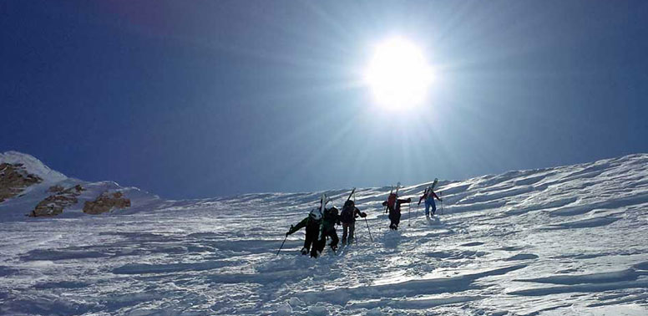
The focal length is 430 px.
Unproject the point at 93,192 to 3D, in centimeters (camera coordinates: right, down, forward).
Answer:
(-2462, 375, 4755)

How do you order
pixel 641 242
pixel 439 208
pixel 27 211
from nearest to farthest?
pixel 641 242
pixel 439 208
pixel 27 211

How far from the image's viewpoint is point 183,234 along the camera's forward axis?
17.1 meters

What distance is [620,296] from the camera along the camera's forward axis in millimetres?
5641

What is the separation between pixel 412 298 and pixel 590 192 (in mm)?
13500

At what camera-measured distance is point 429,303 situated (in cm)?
665

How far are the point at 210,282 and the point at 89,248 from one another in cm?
693

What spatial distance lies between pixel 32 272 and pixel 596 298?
37.5ft

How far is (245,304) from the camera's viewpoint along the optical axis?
24.3ft

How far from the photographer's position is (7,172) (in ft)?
175

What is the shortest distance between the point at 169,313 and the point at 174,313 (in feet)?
0.27

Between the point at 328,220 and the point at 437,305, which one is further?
the point at 328,220

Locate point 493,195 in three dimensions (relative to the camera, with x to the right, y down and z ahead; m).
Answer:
(8.64, 1.91, 21.76)

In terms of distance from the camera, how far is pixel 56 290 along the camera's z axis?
862 centimetres

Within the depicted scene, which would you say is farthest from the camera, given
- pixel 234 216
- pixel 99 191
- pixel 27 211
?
pixel 99 191

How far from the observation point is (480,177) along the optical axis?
1162 inches

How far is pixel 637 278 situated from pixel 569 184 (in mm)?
15168

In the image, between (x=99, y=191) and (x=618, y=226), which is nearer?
(x=618, y=226)

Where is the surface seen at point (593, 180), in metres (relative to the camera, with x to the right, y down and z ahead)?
(12.55, 1.03, 19.65)

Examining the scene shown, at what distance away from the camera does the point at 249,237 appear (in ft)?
52.3

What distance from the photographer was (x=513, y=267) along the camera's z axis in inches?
322

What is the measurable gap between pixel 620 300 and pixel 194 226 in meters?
17.6

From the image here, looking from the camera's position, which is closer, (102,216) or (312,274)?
(312,274)
